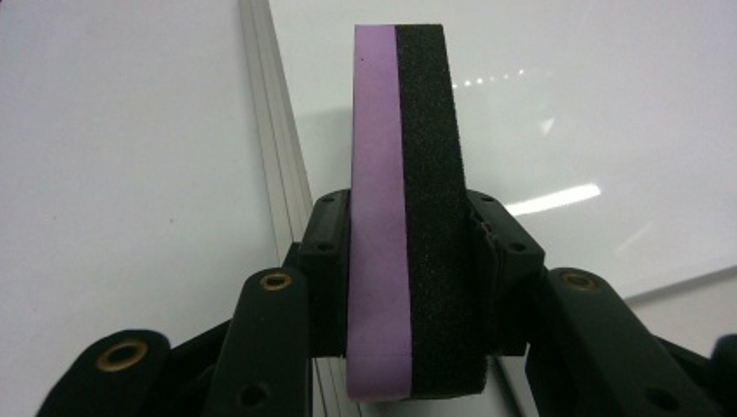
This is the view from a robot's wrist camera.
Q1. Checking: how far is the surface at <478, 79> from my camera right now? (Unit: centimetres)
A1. Estimated at 18.3cm.

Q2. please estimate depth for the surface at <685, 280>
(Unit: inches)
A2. I'd say 5.3in.

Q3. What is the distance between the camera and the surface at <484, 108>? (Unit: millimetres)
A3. It's about 174mm away.

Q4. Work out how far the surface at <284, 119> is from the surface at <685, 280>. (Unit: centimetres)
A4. Roughly 17.4cm in a straight line.

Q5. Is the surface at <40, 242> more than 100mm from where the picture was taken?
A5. Yes

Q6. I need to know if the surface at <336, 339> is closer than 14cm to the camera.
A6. Yes

